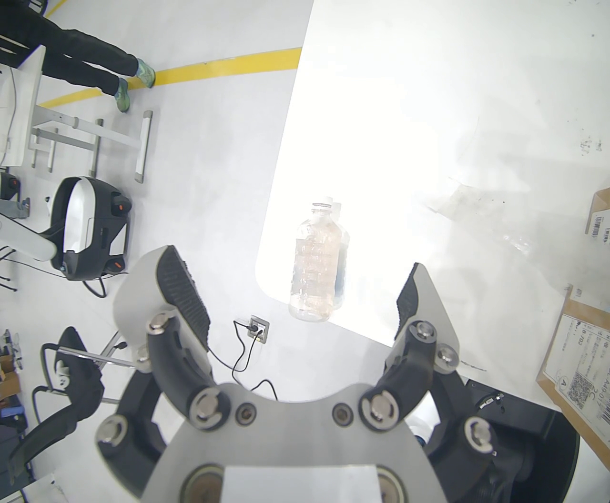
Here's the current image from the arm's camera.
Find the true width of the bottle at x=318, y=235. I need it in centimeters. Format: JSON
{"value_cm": 6.3}
